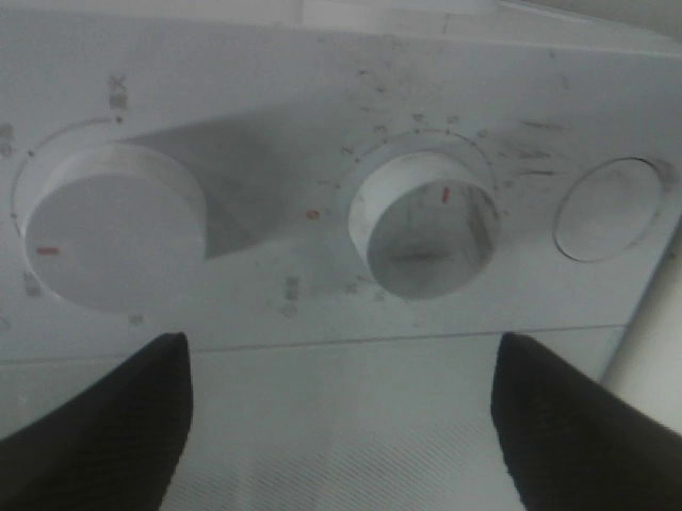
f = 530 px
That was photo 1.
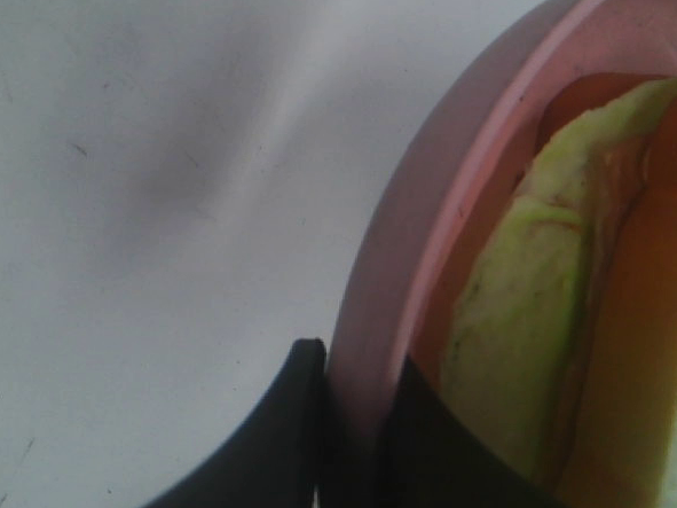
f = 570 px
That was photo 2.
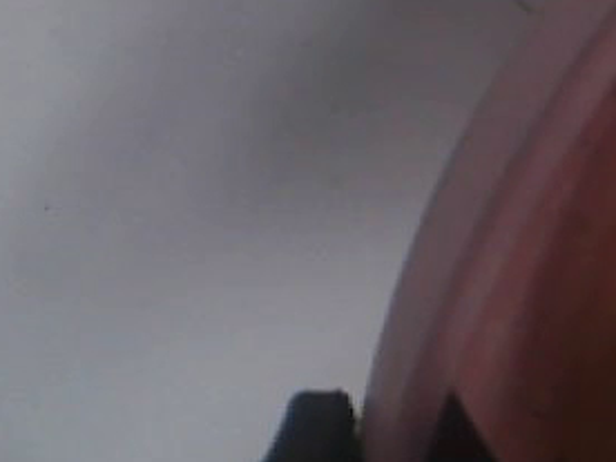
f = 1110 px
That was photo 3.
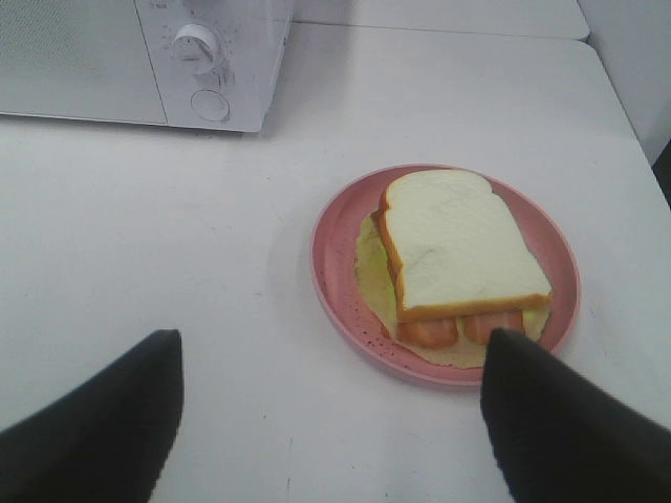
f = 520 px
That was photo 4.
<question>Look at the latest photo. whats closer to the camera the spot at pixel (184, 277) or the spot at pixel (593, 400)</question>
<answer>The spot at pixel (593, 400).</answer>
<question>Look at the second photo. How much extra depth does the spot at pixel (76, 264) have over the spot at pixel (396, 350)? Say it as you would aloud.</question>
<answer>Fourteen centimetres.</answer>
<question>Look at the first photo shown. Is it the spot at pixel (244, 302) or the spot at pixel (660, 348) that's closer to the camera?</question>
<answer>The spot at pixel (244, 302).</answer>
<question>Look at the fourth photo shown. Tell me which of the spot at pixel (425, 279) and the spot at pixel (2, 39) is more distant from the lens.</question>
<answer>The spot at pixel (2, 39).</answer>
